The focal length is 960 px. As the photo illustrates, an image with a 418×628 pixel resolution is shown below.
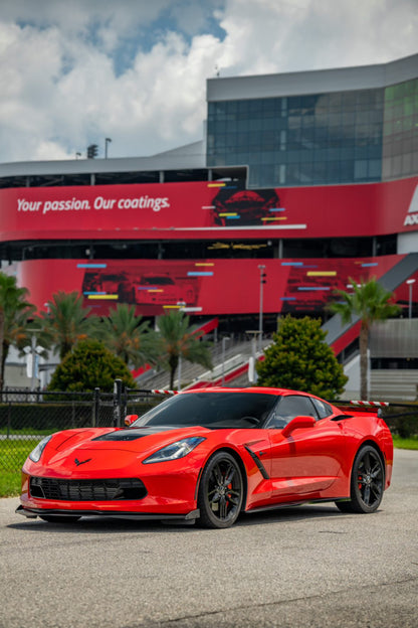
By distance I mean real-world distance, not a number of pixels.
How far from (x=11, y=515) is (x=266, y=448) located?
277 cm

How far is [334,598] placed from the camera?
5613mm

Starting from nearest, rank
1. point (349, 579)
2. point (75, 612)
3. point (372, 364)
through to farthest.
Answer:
1. point (75, 612)
2. point (349, 579)
3. point (372, 364)

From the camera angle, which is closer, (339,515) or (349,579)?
(349,579)

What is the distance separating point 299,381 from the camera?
5191cm

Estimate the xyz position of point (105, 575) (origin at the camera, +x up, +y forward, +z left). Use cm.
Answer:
(-167, 615, 67)

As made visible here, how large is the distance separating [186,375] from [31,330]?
21864 mm

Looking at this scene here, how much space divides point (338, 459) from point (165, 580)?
4564 millimetres

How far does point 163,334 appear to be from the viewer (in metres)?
64.2

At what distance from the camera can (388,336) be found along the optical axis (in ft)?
246

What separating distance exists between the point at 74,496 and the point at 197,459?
112cm

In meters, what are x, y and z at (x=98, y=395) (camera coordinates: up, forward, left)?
(-1.33, 15.77, 1.81)

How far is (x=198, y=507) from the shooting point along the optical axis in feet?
27.9

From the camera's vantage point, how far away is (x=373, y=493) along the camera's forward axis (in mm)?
10836

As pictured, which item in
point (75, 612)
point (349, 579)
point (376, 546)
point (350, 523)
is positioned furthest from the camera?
point (350, 523)

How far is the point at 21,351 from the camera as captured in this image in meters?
64.9

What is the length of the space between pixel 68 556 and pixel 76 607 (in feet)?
6.00

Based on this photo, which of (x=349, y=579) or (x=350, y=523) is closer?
(x=349, y=579)

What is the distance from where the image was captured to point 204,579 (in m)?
6.10

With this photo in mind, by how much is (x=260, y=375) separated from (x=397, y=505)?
4177 centimetres

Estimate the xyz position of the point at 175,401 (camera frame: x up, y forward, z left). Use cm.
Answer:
(-94, 1033, 36)

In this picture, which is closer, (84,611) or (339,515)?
(84,611)

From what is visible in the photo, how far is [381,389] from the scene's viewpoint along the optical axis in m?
72.4
